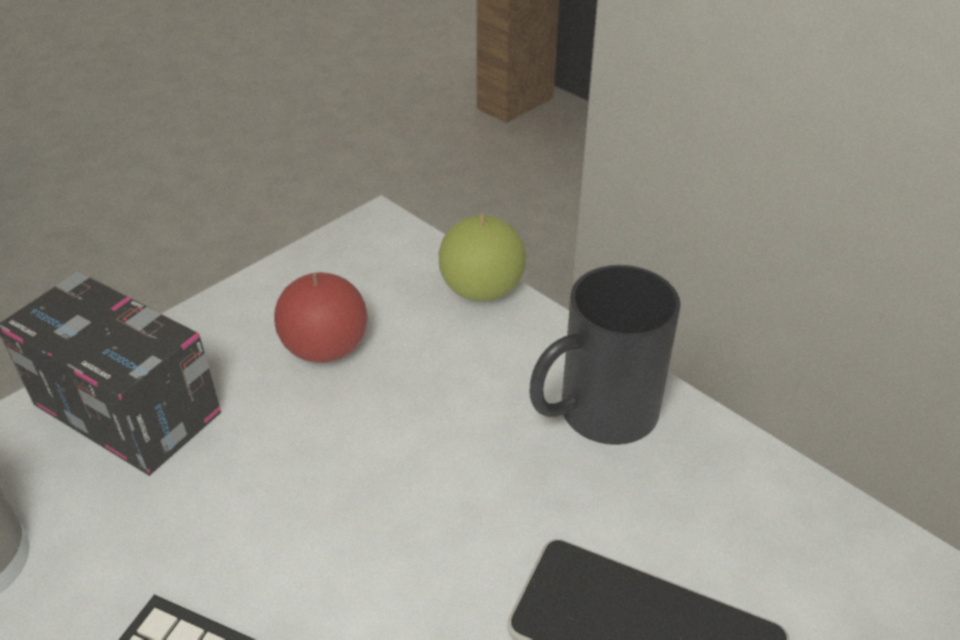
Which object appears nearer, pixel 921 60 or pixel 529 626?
pixel 529 626

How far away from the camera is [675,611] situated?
1.830 feet

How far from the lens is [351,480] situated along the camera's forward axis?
641 mm

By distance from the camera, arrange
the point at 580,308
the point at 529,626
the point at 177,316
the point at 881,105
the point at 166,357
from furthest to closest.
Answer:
the point at 881,105 → the point at 177,316 → the point at 580,308 → the point at 166,357 → the point at 529,626

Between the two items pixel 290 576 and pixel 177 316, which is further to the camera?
pixel 177 316

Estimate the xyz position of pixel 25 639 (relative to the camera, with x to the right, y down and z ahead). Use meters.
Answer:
(-0.270, 0.190, 0.553)

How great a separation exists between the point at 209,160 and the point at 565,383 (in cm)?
218.4

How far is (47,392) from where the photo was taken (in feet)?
2.16

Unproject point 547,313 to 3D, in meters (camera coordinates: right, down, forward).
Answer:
(0.056, -0.005, 0.768)

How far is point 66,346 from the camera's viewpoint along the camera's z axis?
621mm

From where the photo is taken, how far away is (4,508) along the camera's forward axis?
0.57m

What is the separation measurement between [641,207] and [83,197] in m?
1.87

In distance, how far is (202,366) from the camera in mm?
647

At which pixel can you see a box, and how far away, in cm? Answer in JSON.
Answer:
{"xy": [113, 370], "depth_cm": 60.4}

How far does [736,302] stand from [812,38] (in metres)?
0.33

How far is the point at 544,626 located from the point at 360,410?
0.22m

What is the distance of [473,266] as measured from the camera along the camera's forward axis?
73.4 centimetres

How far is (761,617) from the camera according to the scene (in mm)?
555
